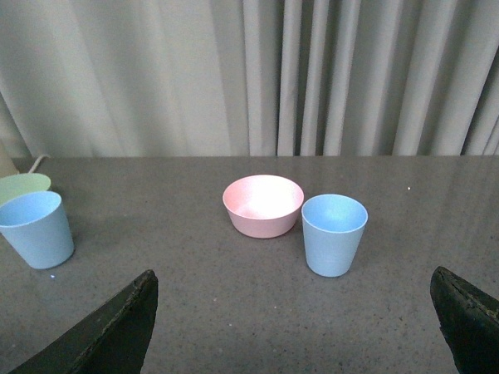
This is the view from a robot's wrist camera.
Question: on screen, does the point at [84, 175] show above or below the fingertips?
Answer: Above

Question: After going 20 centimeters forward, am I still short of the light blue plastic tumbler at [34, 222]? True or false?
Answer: True

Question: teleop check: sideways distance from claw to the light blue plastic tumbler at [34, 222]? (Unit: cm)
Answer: left 28.3

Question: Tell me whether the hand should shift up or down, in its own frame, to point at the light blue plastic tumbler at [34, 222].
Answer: down

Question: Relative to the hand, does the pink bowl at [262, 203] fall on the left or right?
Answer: left

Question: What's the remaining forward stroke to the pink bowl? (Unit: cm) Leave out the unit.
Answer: 39.3

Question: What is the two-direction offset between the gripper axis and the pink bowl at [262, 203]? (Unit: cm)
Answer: left 1.5, down 20.1

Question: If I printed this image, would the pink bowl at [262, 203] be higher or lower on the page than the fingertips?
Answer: Higher

